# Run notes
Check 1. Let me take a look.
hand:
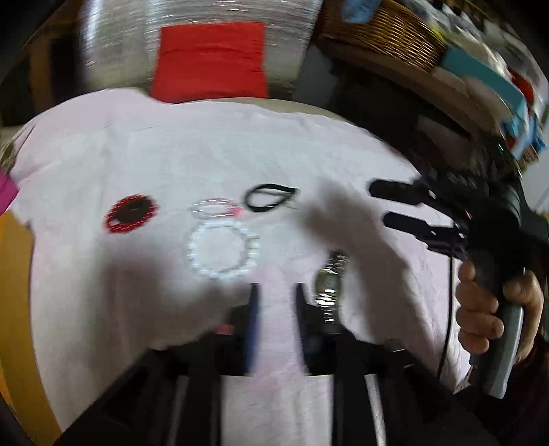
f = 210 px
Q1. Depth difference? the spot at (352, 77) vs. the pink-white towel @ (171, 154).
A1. 19.5 inches.

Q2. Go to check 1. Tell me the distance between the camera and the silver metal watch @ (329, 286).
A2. 7.6 inches.

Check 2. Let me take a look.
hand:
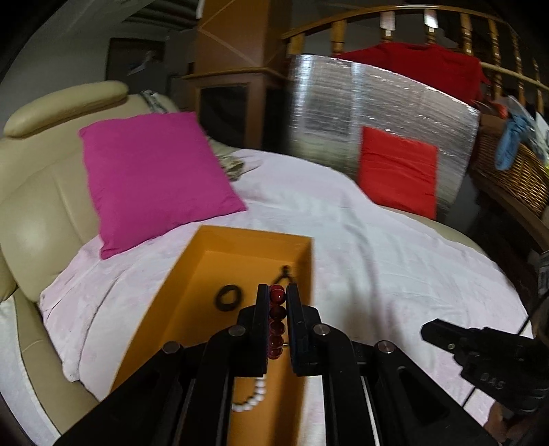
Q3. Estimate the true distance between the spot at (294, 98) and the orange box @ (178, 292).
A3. 40.1 inches.

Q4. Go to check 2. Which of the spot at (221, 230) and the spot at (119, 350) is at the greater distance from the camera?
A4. The spot at (221, 230).

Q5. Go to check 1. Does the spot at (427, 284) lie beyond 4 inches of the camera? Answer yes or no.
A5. Yes.

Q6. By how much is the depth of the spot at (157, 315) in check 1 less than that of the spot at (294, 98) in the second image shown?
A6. 29.7 inches.

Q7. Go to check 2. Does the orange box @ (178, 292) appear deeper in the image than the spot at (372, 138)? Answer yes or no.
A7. No.

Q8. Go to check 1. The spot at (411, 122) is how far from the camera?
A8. 24.4 inches.

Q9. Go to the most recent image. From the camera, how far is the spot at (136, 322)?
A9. 10.1 inches.

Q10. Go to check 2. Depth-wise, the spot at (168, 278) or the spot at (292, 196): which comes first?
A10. The spot at (168, 278).

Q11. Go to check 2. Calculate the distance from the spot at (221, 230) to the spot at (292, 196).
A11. 12.6 inches.

